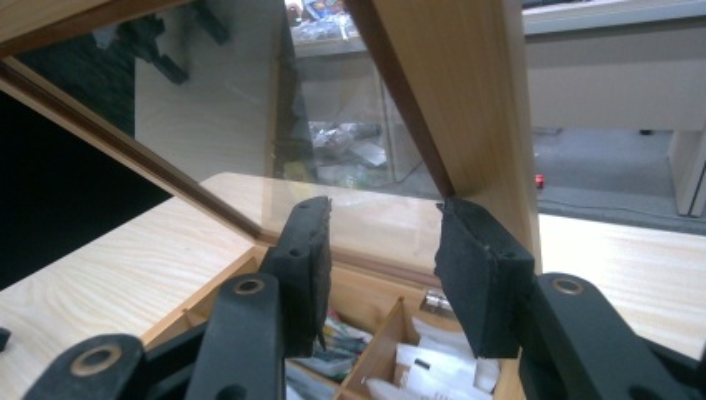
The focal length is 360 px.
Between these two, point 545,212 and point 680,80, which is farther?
point 545,212

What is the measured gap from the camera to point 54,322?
391mm

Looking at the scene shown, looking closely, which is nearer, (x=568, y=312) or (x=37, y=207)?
(x=568, y=312)

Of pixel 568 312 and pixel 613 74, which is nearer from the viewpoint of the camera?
pixel 568 312

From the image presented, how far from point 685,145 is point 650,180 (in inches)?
7.63

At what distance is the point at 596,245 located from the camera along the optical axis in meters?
0.350

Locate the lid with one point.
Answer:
(450,100)

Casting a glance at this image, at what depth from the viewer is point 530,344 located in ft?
0.228

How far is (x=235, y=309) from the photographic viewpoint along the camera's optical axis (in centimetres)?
6.1

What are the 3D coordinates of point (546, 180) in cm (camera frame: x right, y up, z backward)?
(88.9, 8.7, -164.7)

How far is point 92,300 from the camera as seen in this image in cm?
41.2

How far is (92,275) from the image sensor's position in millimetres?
457

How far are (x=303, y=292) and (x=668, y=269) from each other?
1.219ft

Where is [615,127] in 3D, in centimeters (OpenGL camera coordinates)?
(96.1, 26.4, -131.3)

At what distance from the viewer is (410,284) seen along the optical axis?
23.8 centimetres

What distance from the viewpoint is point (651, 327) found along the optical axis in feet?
0.872

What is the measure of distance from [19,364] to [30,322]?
66 millimetres

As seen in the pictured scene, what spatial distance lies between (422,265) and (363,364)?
69mm
